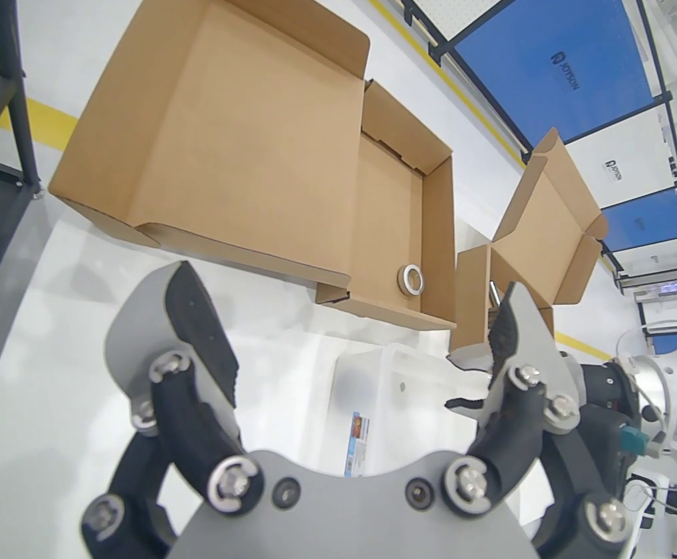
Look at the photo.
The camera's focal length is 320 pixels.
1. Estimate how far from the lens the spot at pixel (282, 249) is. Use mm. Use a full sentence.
Relative to the camera, the spot at pixel (282, 249) sits at a depth of 316 millimetres.
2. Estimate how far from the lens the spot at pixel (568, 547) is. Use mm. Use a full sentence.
Relative to the camera, the spot at pixel (568, 547) sits at a depth of 58 millimetres.
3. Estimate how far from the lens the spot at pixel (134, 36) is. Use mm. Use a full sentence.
Relative to the camera, the spot at pixel (134, 36) sits at a depth of 242 millimetres.
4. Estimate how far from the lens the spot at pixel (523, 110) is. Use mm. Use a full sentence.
Relative to the camera, the spot at pixel (523, 110) sits at a depth of 2469 millimetres.
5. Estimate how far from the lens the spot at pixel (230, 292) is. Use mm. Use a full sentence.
Relative to the camera, the spot at pixel (230, 292) sits at a depth of 334 millimetres.
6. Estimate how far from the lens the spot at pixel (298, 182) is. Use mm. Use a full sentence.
Relative to the camera, the spot at pixel (298, 182) sits at a depth of 344 millimetres.
